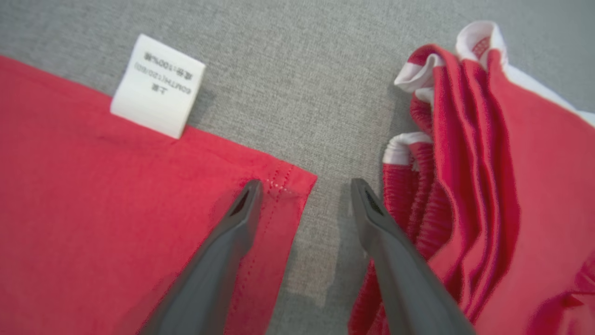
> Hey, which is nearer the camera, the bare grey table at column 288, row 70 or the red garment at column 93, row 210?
The red garment.
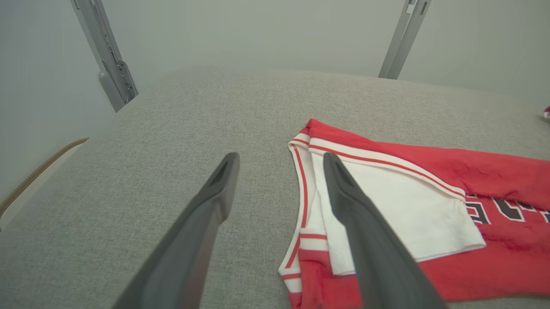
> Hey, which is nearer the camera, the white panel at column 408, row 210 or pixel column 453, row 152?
The white panel at column 408, row 210.
